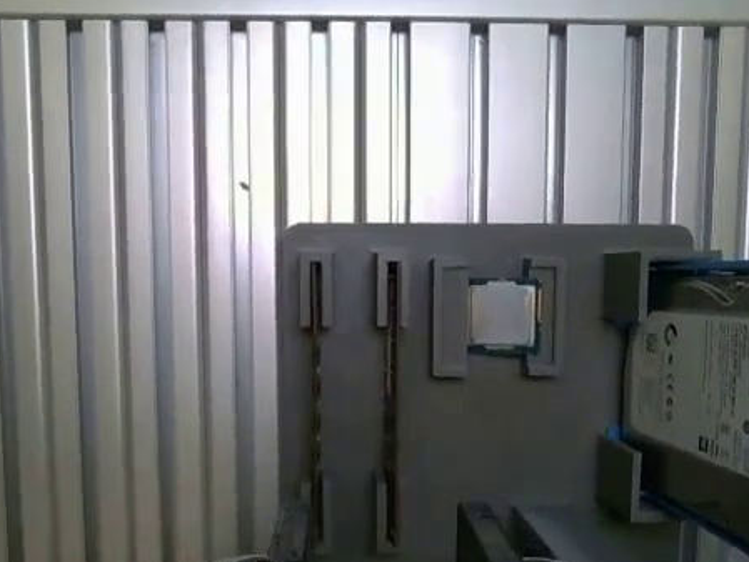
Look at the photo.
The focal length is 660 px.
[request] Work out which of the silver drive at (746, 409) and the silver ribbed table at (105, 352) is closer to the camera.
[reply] The silver drive is closest.
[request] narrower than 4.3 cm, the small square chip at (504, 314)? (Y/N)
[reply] Y.
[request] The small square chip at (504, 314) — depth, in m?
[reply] I'd estimate 0.320 m.
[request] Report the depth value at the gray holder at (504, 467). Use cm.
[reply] Looks like 33.6 cm.
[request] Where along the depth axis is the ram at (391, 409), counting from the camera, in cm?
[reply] 32.8 cm or so.
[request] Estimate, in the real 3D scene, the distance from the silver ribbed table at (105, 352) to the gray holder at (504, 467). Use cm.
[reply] Around 21.0 cm.
